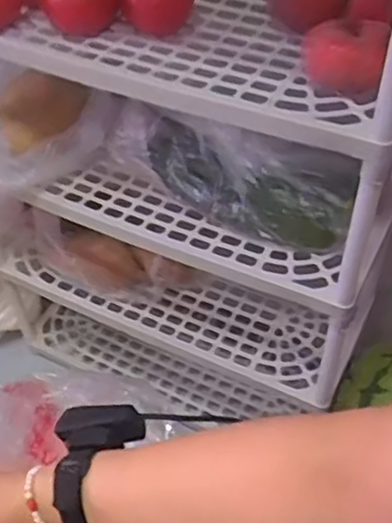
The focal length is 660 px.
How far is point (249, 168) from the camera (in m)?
0.699
